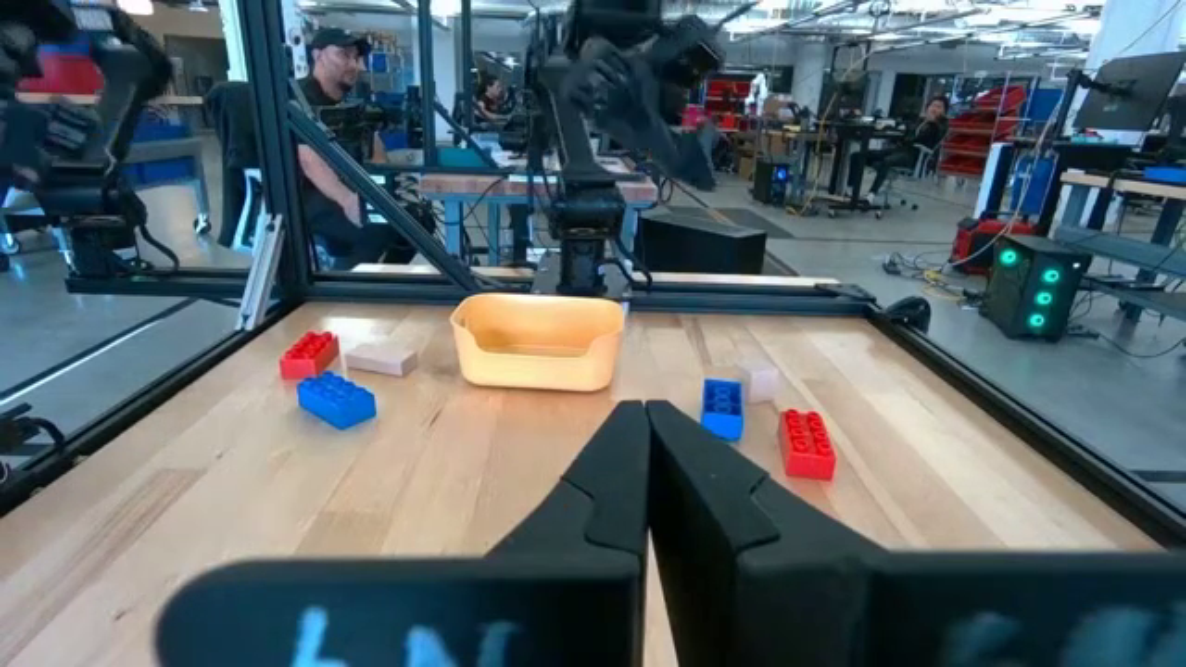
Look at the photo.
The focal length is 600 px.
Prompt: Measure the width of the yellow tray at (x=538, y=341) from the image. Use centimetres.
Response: 14.1

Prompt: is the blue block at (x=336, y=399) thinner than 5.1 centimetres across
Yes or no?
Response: yes

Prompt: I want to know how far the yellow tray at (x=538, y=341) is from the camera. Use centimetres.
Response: 60.7

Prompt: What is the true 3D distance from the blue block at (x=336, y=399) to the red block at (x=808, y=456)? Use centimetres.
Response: 35.9

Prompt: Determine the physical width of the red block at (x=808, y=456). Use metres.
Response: 0.035

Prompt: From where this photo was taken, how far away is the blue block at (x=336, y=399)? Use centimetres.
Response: 47.2

